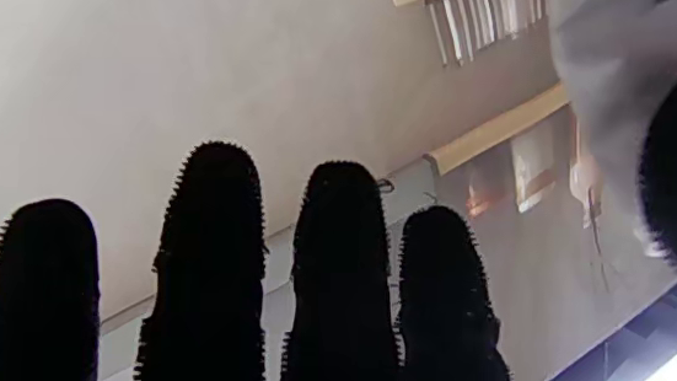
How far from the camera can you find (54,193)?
60.7 cm

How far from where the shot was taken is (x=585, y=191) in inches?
34.83

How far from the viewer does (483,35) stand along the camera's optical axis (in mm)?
737

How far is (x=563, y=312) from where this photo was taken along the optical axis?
0.938 m

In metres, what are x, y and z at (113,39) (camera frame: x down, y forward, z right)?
(-0.131, 0.587, -0.196)

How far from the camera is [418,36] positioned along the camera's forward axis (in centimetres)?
70.7

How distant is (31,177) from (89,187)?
49mm

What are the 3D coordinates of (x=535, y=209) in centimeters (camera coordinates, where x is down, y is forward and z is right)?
(2.5, 85.4, 24.9)

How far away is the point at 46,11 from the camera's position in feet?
1.833

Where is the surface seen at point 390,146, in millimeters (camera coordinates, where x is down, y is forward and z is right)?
(-47, 731, 56)

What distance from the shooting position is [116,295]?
0.655 metres

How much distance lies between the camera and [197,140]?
0.640 m

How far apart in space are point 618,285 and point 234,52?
0.657 meters

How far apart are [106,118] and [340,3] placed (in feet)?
0.816

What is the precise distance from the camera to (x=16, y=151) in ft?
1.914

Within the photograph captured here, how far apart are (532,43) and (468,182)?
0.570 feet

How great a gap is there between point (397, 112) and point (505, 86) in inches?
5.62
